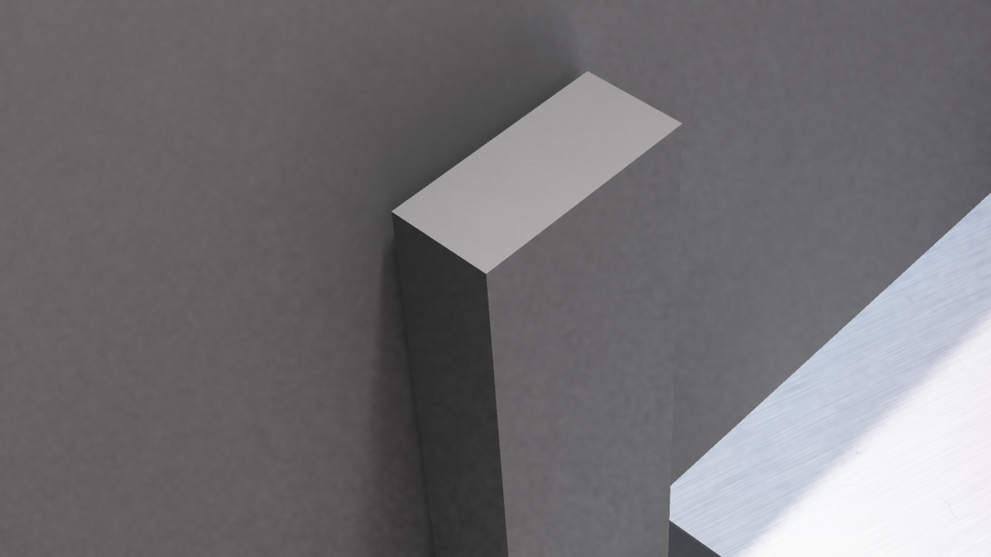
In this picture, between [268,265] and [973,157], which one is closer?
[268,265]

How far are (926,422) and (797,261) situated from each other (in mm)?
187

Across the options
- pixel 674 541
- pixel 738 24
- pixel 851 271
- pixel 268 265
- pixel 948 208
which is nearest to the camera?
pixel 268 265

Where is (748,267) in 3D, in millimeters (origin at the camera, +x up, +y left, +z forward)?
(3, -67, 461)

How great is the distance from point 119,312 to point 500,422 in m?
0.089

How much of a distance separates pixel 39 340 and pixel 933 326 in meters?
0.467

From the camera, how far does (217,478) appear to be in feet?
1.091

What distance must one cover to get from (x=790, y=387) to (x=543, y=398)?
0.321 meters

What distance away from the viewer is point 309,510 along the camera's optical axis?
1.186 feet

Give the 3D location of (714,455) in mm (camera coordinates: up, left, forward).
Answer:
(-65, -80, 639)

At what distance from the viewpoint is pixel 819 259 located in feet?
1.619

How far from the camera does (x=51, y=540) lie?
0.305m

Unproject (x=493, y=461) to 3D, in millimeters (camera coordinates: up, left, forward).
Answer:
(-37, 0, 358)

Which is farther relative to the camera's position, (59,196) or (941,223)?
(941,223)

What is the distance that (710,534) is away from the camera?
2.015 ft

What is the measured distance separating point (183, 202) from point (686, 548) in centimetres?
34.8

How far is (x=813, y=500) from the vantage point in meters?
0.623

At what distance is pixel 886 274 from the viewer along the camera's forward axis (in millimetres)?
537

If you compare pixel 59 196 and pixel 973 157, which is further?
pixel 973 157

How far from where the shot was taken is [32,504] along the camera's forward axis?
0.297 m

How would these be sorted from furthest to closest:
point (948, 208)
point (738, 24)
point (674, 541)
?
point (674, 541), point (948, 208), point (738, 24)

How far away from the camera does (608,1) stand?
35.2cm

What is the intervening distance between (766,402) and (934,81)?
0.635ft
